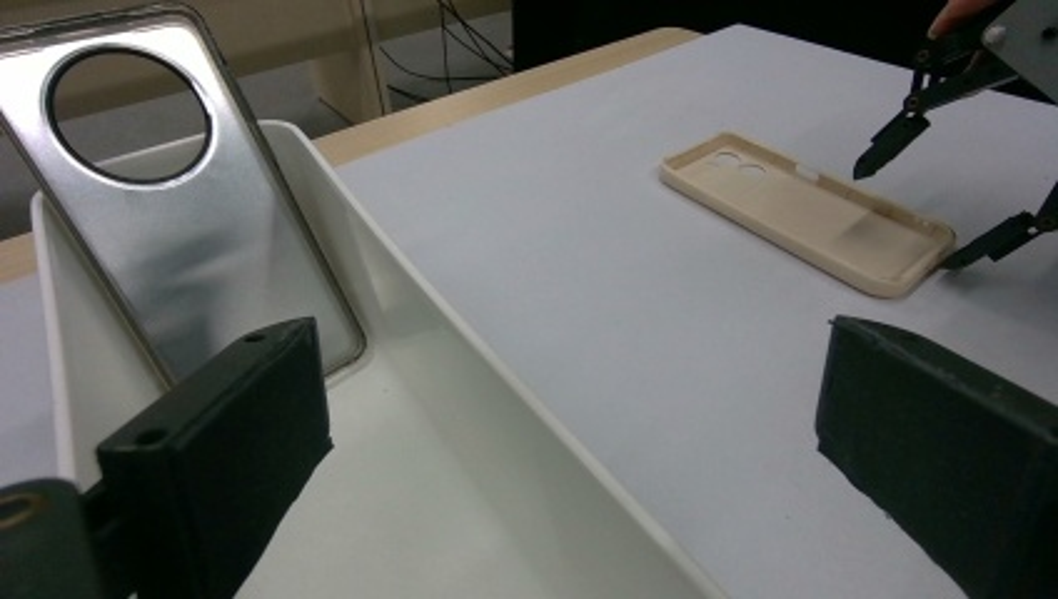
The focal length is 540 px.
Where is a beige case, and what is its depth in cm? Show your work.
Pixel: (857, 235)
Endpoints: (672, 158), (931, 270)
Size in the image = √((931 - 672)² + (270 - 158)²) = 282 px
Actual size ≈ 17.1 cm
Distance = focal length · actual size / size in the image = 540 · 17.1 / 282 = 32.7 cm
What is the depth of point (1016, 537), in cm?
6.1
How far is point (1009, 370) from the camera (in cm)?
25.1
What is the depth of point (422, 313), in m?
0.170
